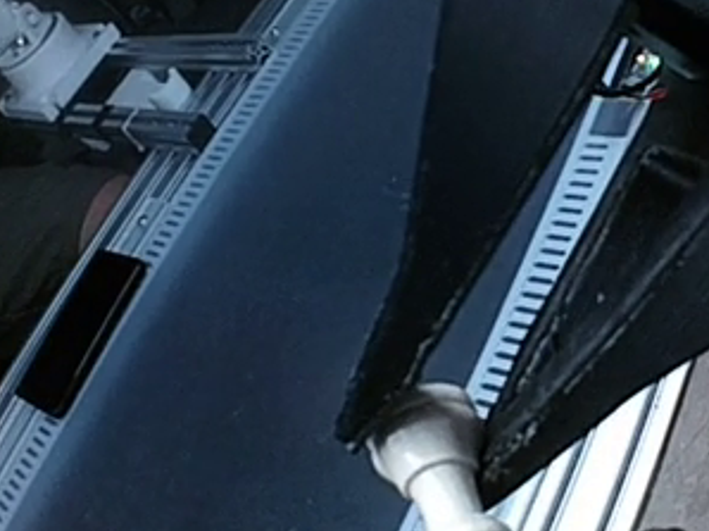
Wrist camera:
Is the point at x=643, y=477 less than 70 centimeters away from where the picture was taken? Yes
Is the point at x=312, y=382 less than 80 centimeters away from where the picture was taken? Yes
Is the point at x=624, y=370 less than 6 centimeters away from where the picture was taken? No
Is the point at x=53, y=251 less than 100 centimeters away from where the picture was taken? Yes
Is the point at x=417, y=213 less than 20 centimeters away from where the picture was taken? Yes
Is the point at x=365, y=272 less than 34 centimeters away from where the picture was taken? No
